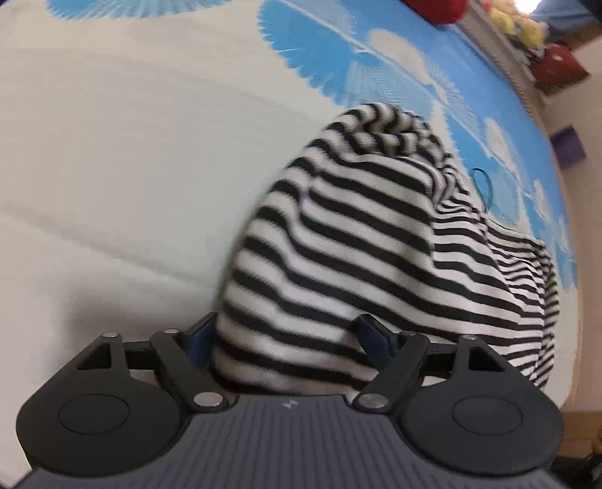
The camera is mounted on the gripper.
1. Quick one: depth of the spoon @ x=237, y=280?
I can't answer that: there isn't a spoon in the photo.
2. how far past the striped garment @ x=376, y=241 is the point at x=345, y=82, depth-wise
Taking the striped garment @ x=376, y=241 as the reference, the point at x=345, y=82 is farther away by 9.9 cm.
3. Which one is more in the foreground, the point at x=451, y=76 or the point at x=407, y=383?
From the camera's viewpoint, the closer of the point at x=451, y=76 and the point at x=407, y=383 is the point at x=407, y=383.
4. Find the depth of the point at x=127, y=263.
The point at x=127, y=263 is at a depth of 15.0 cm.
